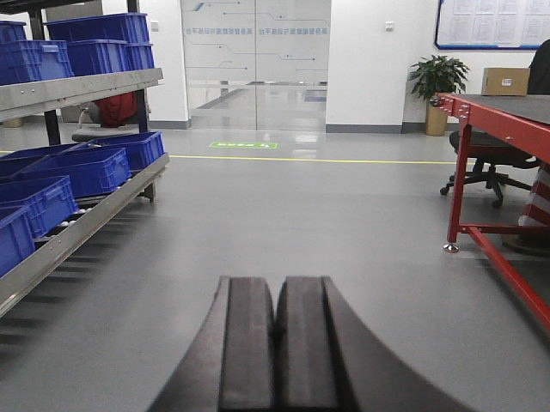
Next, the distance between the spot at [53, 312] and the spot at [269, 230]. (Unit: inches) My estimate is 44.5 in.
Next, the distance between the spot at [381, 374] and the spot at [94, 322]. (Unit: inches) My estimate is 68.8 in.
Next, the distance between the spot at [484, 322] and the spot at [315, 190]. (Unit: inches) My estimate is 65.2 in.
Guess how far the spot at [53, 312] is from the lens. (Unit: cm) I'd say 168.2 cm.
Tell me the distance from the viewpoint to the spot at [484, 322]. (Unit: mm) That's 1591 mm.
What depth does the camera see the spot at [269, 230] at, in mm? The depth is 2400 mm.
